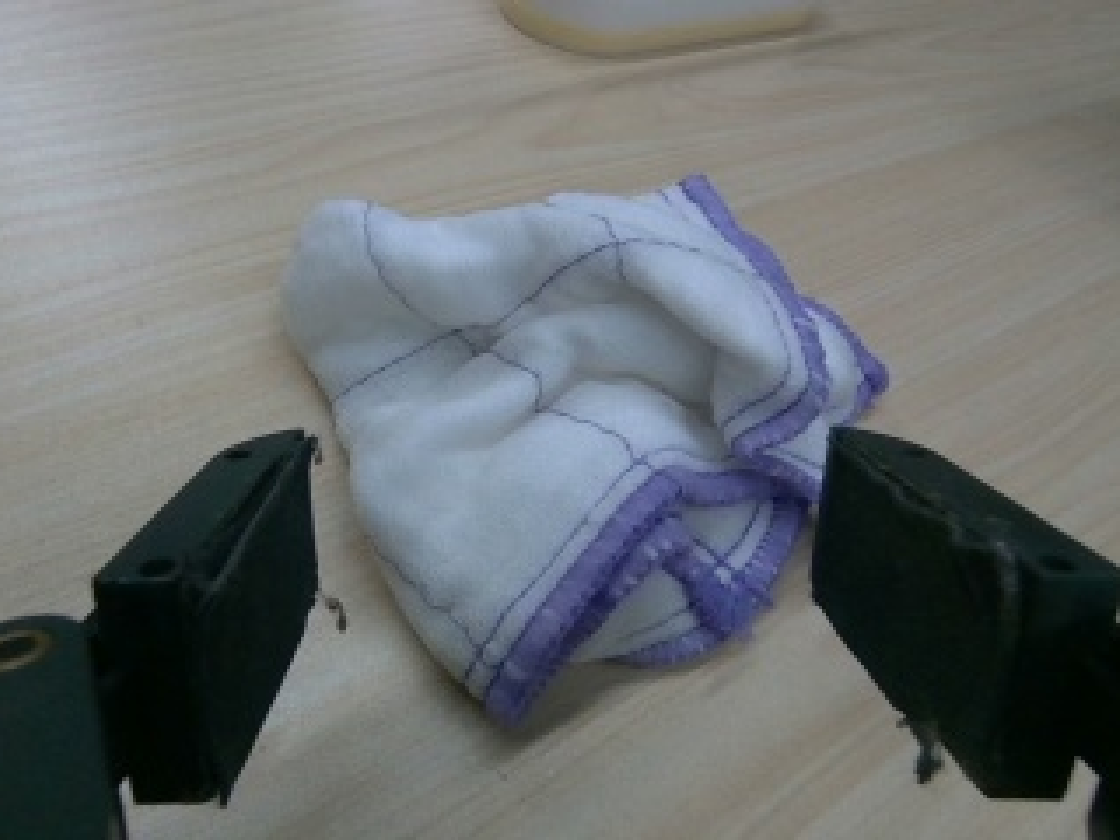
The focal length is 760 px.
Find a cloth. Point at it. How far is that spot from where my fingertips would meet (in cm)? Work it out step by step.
Where the fingertips would meet: pixel (576, 463), depth ≈ 11.2 cm
Cloth: pixel (593, 379), depth ≈ 14.7 cm
Forward = object depth - fingertip depth = 14.7 - 11.2 = 3.5 cm
Right of the fingertips ≈ 0.7 cm
Down from the fingertips ≈ -1.4 cm
Distance = √(forward² + right² + down²) = √(3.5² + 0.7² + (-1.4)²) = 3.8 cm
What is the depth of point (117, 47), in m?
0.241
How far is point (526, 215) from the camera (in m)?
0.144
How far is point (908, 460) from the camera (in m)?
0.085
